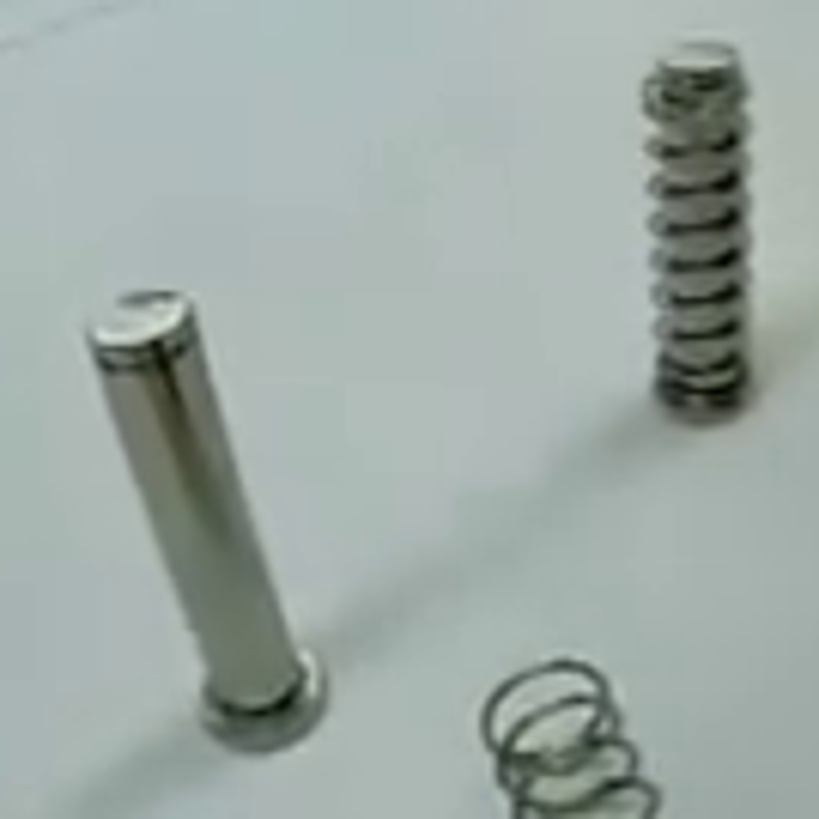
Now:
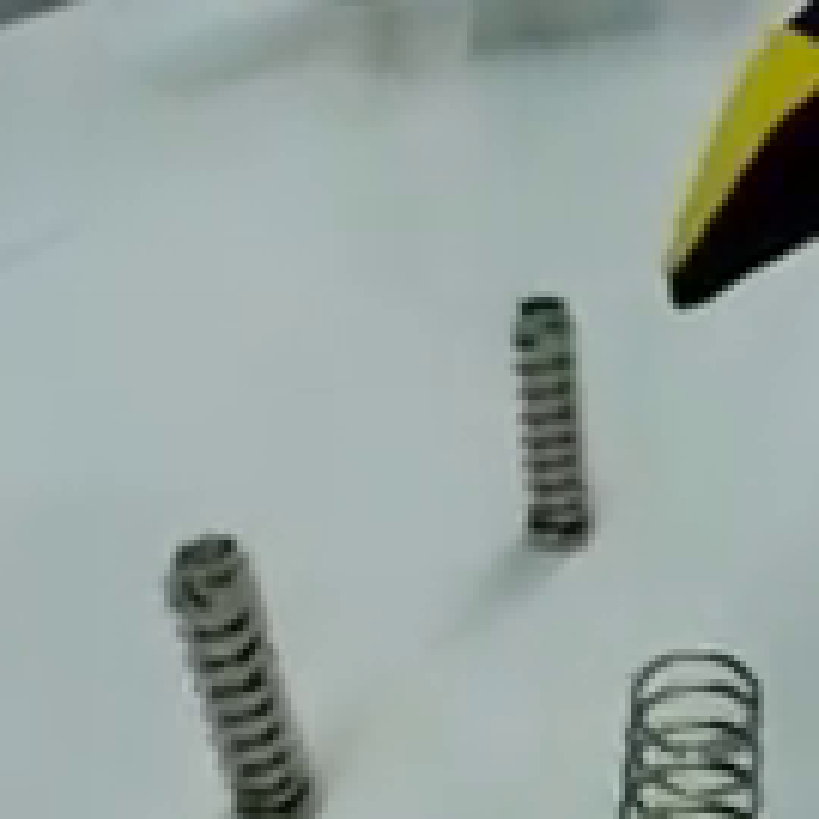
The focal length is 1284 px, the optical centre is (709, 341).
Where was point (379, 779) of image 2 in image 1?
[818, 390]
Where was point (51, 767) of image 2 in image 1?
[425, 337]
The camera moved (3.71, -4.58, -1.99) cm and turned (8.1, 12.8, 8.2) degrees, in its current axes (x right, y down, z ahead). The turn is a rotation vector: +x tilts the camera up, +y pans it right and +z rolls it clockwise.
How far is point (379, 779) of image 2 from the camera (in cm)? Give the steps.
Match in image 1: (818, 390)
Lens distortion: too large to triangulate
Depth ≈ 22.7 cm
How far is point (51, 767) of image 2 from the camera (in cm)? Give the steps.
Match in image 1: (425, 337)
Lens distortion: too large to triangulate
Depth ≈ 22.6 cm
